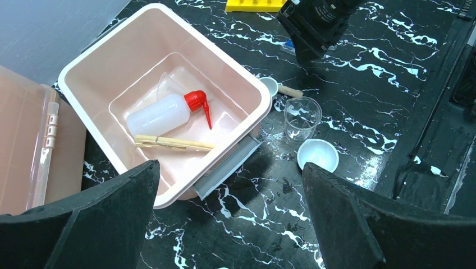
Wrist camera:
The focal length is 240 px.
Operator: what's the forward distance to the pink tub at [73, 73] from the fingertips along the approach axis
Robot: 10 inches
Operator: How far left or right of the fingertips is the pink tub at [73, 73]?
Robot: left 10 inches
